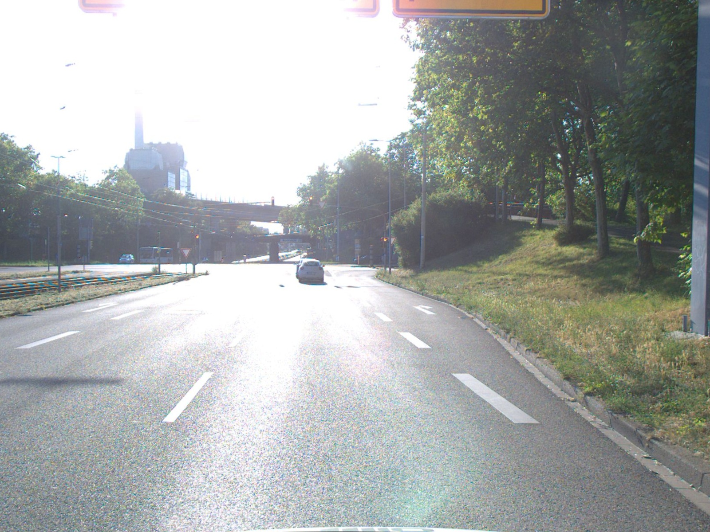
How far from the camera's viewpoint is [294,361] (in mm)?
10749

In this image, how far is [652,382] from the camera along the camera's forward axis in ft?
25.3

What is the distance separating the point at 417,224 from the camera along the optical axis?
205 feet

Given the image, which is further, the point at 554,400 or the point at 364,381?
the point at 364,381

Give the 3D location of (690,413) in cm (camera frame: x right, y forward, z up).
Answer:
(302, 653, -127)

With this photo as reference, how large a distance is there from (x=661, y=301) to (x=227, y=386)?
1190 cm

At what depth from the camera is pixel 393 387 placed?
28.6 feet

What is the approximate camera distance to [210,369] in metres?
9.93

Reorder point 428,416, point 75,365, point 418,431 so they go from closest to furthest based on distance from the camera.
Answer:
point 418,431 < point 428,416 < point 75,365

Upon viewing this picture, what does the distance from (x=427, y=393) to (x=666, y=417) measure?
2.72 metres

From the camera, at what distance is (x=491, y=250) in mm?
51007

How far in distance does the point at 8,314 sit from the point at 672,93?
57.2 feet

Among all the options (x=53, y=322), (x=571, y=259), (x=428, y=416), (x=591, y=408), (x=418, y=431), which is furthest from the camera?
(x=571, y=259)

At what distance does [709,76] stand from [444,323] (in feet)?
27.3

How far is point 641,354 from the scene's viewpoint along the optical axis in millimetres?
9251

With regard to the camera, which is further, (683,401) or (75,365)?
(75,365)

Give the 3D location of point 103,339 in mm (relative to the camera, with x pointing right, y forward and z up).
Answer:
(-4750, 13446, -1332)

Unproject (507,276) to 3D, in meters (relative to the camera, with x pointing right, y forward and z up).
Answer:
(7.73, 36.41, -0.49)

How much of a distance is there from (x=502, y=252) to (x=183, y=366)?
130 ft

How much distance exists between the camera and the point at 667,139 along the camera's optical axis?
45.5 feet

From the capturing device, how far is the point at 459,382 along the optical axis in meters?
9.09

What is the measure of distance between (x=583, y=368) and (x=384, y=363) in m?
3.21

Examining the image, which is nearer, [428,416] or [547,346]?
[428,416]
